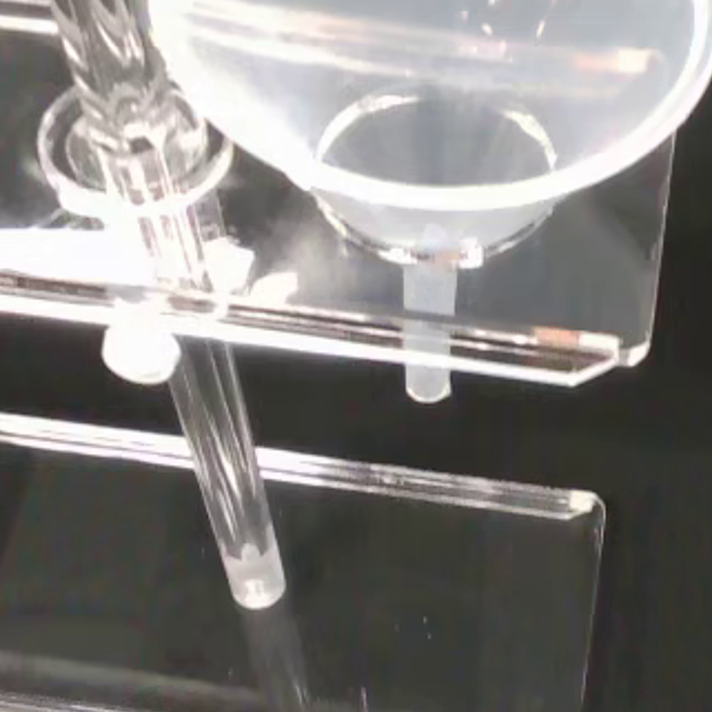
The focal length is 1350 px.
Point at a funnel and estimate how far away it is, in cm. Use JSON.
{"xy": [444, 69], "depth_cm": 25.4}
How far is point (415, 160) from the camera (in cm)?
25.1
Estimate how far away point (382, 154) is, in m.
0.250
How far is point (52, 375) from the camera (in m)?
0.449
